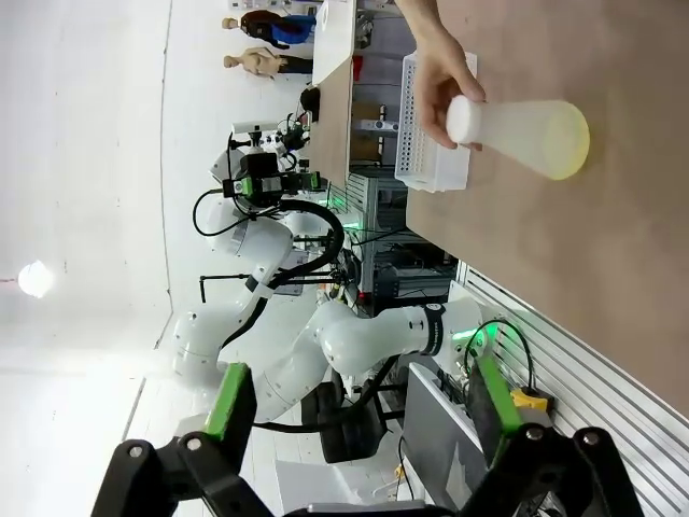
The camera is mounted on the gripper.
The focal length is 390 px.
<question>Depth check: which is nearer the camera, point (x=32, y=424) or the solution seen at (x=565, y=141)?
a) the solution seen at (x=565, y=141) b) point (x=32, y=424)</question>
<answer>a</answer>
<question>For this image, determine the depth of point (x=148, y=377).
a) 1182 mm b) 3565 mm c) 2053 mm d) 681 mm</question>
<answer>b</answer>
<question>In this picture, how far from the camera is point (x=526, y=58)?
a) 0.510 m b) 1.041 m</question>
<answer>a</answer>
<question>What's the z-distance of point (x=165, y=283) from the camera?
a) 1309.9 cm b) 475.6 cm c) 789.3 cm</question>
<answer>b</answer>
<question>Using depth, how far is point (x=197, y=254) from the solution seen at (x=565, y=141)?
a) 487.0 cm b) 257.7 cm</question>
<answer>a</answer>
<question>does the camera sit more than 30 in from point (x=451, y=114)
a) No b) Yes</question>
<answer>a</answer>
